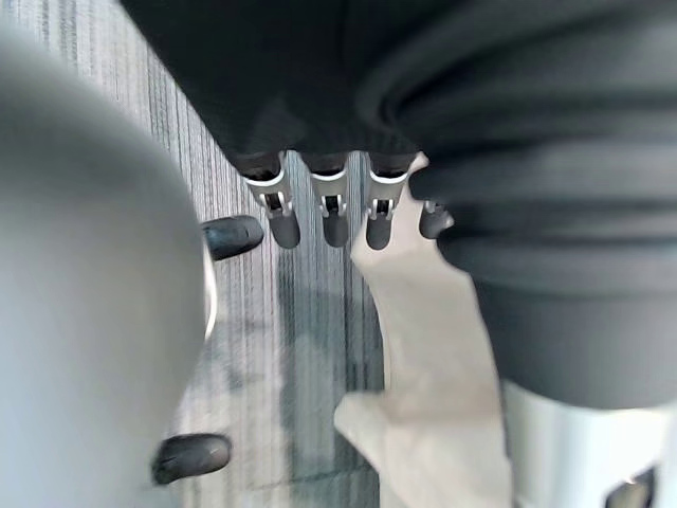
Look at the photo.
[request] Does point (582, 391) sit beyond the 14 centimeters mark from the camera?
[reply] no
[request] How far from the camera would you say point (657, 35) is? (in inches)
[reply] about 1.5 inches
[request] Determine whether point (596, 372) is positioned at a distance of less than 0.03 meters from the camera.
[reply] no
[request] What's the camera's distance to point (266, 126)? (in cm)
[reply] about 8.6 centimeters
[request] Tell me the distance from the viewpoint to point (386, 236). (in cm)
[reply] about 18.3 centimeters
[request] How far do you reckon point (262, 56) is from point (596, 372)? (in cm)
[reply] about 8.7 centimeters
